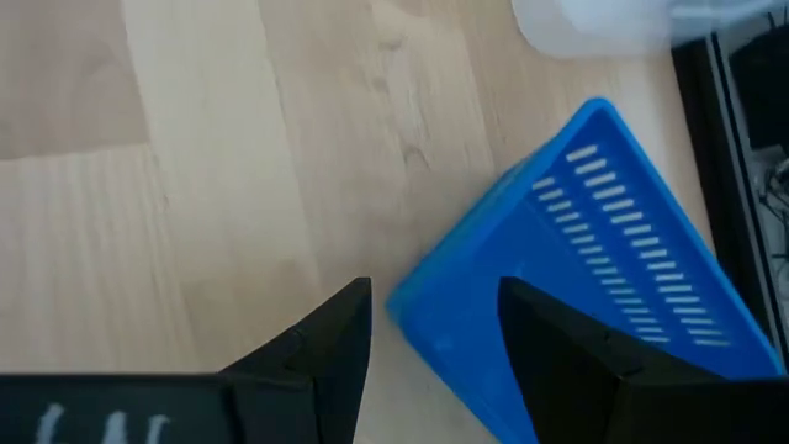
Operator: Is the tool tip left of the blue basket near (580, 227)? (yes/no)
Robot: yes
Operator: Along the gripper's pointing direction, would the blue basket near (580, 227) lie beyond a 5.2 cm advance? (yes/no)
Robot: yes
